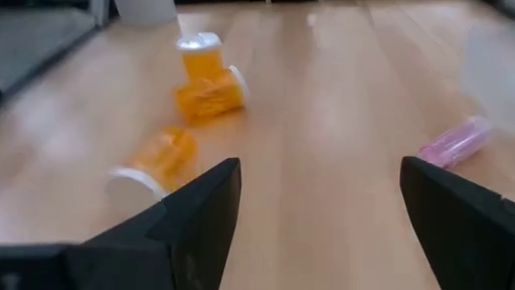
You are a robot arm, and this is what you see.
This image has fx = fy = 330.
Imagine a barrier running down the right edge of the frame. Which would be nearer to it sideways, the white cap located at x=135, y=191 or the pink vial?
the pink vial
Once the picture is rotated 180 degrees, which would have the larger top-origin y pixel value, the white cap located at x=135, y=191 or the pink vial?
the pink vial
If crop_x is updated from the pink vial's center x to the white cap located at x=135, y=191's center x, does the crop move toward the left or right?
left
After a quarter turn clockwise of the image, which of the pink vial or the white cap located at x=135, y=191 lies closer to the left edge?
the white cap
